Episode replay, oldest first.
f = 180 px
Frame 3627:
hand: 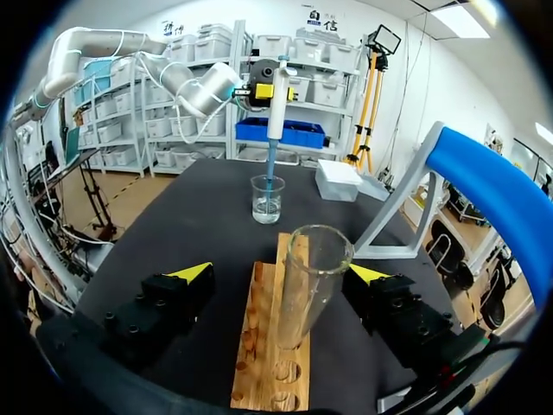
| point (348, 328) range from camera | 20 centimeters |
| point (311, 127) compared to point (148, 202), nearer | point (148, 202) |
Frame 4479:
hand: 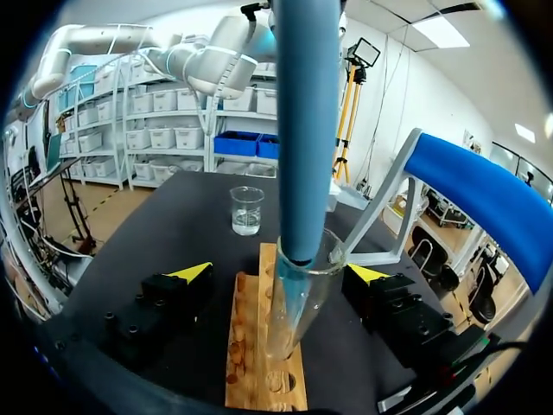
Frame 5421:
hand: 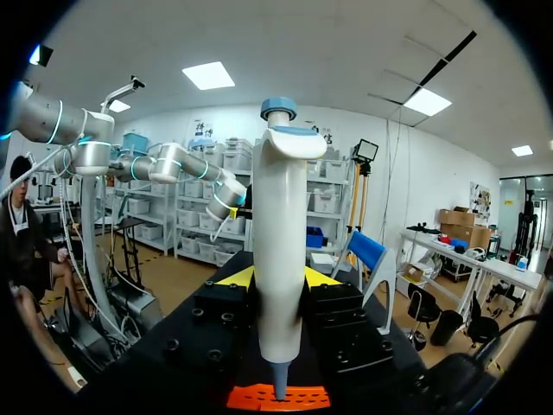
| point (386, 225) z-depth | 258 centimeters |
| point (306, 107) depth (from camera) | 267 centimeters |
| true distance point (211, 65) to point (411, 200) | 360 centimeters |
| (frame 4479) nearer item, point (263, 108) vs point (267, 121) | point (263, 108) |
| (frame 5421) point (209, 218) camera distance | 232 centimeters |
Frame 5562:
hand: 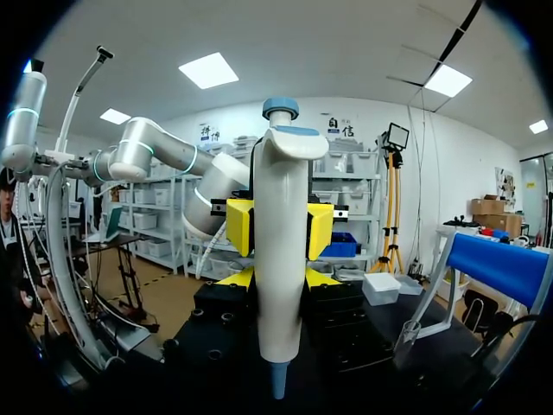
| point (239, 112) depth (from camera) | 256 centimeters |
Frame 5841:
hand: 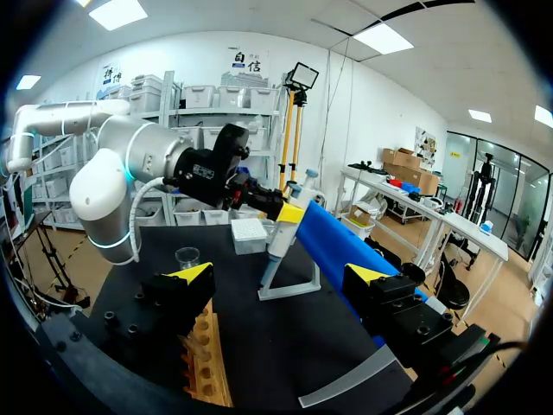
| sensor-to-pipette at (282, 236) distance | 28 centimeters |
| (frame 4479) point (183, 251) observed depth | 29 centimeters |
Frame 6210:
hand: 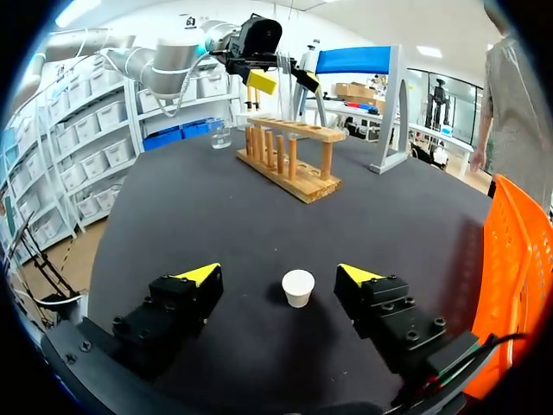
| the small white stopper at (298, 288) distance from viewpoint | 11 centimeters |
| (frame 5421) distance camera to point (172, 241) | 258 centimeters |
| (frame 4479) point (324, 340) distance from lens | 18 centimeters |
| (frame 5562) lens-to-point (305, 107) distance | 236 centimeters |
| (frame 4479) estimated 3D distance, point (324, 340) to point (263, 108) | 164 centimeters |
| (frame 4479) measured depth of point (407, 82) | 177 centimeters |
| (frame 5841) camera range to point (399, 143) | 296 centimeters |
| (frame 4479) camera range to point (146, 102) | 137 centimeters |
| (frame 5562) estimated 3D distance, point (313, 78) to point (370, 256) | 220 centimeters |
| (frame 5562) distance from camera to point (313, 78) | 190 centimeters |
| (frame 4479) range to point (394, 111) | 201 centimeters |
